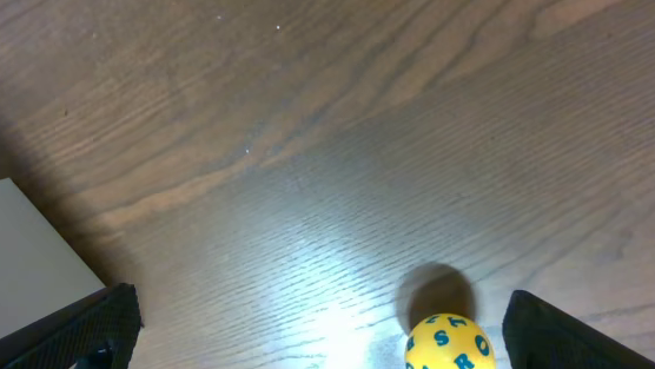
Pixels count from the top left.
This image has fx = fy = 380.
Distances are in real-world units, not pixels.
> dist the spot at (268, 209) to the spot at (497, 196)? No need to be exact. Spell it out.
Eighteen centimetres
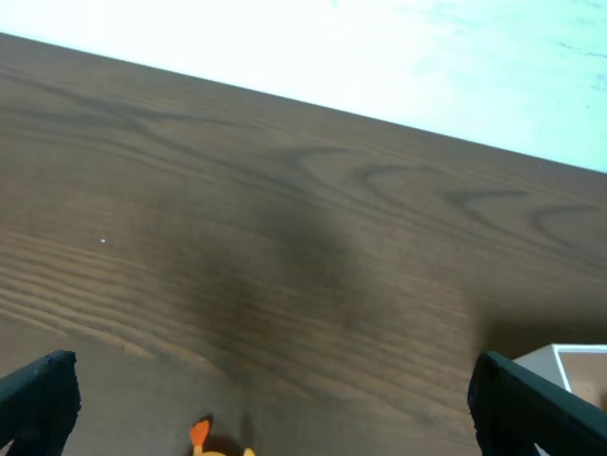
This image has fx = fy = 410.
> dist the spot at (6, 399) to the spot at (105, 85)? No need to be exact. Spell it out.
Fifty centimetres
